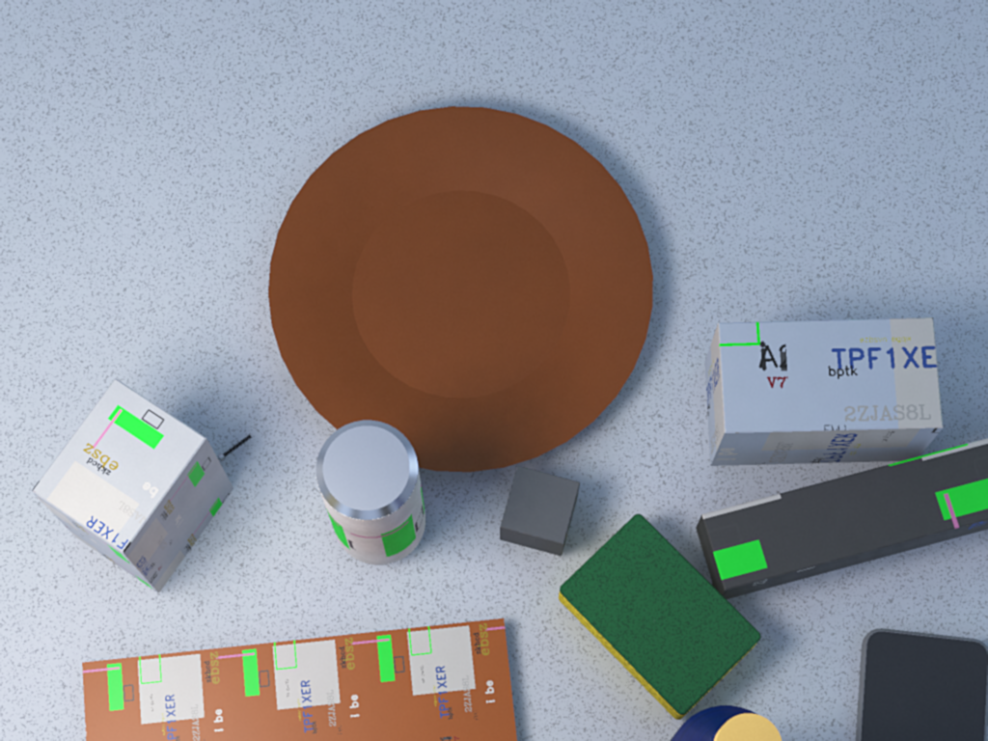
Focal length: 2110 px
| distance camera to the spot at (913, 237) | 1264 mm |
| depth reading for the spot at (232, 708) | 1175 mm |
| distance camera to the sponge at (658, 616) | 1171 mm |
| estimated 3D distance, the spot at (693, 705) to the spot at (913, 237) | 318 mm |
